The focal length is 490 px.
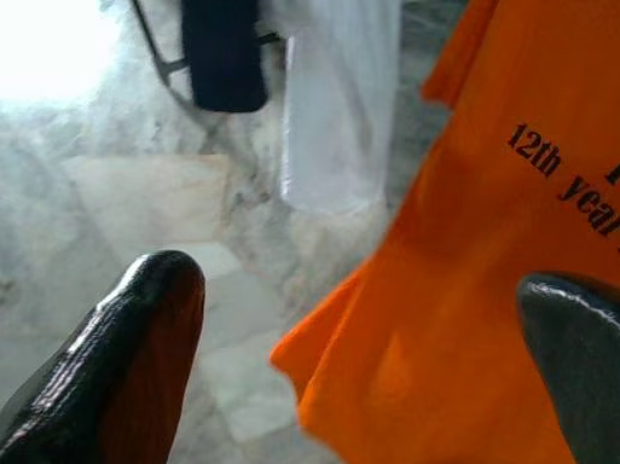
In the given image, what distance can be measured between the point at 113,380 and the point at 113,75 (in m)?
1.182

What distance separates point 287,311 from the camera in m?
0.800

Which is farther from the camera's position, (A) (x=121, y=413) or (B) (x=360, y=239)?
(B) (x=360, y=239)

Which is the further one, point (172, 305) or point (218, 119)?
point (218, 119)

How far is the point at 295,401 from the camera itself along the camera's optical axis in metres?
0.722

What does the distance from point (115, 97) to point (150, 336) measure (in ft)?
3.659

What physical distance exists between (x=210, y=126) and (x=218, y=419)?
584 mm

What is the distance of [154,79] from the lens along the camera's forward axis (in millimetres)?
1099

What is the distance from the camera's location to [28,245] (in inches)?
34.66

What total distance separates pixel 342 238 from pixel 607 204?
577mm

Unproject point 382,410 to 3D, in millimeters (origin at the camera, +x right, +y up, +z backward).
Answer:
(82, -201, -542)

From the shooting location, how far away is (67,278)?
843 mm

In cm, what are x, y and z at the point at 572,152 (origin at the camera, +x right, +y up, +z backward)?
(17.3, 5.2, -31.5)

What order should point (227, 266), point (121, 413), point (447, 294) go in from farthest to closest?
point (227, 266)
point (447, 294)
point (121, 413)

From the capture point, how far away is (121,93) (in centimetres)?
107.9

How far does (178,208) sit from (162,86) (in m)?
0.334

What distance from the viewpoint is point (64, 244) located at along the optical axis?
0.879 m

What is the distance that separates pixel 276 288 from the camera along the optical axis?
2.698 ft

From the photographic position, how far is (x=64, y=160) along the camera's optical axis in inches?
38.66

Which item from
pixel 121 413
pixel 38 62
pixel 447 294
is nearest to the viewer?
pixel 121 413

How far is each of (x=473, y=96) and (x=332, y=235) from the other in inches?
20.84

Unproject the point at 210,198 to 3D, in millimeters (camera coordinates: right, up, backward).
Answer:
(-183, 62, -921)

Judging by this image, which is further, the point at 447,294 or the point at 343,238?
the point at 343,238
